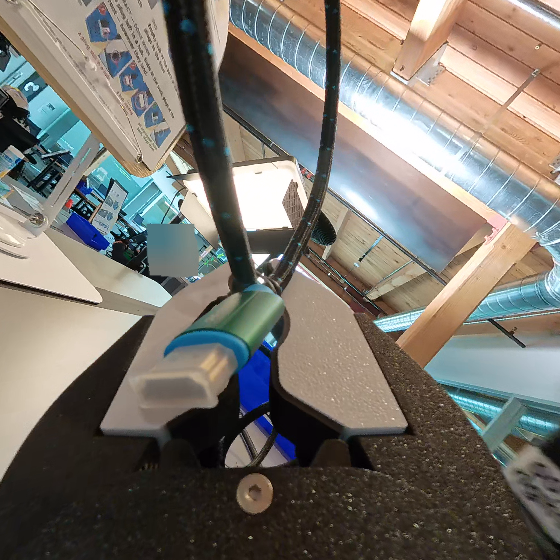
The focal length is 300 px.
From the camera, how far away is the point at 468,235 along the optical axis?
228.9cm

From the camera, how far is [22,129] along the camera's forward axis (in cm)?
298.0

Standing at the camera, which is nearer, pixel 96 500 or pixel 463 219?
pixel 96 500

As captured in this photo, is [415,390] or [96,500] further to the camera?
[415,390]

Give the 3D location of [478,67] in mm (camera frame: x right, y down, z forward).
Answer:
(1291, -1386, 2152)

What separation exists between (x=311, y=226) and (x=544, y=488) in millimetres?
207

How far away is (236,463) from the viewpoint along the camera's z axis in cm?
29.7

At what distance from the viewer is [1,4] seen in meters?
0.200

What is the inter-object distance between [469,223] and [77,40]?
255.7 cm

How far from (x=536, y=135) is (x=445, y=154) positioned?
898mm

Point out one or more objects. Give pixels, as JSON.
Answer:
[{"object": "braided cable", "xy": [204, 122]}]

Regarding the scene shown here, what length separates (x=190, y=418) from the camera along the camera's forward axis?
0.063m

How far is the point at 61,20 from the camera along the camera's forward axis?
0.248 m

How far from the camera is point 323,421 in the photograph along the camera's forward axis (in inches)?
2.56

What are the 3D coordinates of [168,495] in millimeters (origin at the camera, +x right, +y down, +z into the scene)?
(-18, 35, 47)

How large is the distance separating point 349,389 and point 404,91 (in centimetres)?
216.9

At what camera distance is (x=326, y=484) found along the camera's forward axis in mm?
51
